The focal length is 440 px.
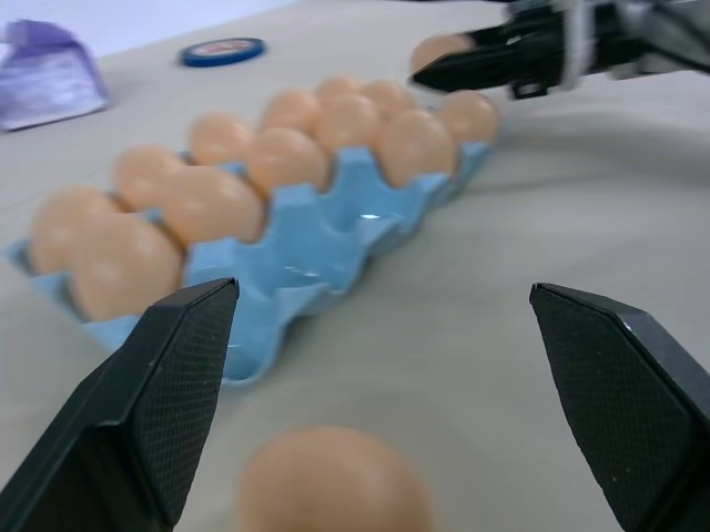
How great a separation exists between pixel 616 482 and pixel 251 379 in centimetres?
10.9

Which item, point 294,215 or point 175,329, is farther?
point 294,215

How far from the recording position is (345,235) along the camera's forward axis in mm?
195

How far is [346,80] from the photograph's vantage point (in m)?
0.305

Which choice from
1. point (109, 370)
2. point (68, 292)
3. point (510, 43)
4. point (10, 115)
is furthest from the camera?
point (10, 115)

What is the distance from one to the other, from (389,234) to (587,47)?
195 millimetres

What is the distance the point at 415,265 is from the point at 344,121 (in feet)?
0.337

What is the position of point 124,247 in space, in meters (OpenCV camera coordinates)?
(-0.086, -0.007, 0.163)

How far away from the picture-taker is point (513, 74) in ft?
0.920

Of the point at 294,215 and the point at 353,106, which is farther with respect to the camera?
the point at 353,106

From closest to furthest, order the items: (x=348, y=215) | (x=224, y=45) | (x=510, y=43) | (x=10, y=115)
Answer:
(x=348, y=215) < (x=510, y=43) < (x=10, y=115) < (x=224, y=45)

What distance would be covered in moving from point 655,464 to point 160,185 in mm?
191

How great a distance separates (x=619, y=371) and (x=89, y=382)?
0.268ft

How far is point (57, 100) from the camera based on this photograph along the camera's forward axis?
423 millimetres

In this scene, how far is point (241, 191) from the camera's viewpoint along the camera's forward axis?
18.9 centimetres

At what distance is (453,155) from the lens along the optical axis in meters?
0.238

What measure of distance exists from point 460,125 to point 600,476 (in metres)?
0.217

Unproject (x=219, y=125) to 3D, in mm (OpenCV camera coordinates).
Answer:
(-70, -73, 224)

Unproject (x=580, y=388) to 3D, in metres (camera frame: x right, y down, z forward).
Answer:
(0.043, 0.023, 0.082)

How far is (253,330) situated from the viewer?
15.8cm

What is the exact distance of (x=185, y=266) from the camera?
172 millimetres

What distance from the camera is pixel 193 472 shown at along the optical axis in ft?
0.248

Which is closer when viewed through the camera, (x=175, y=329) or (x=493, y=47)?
(x=175, y=329)
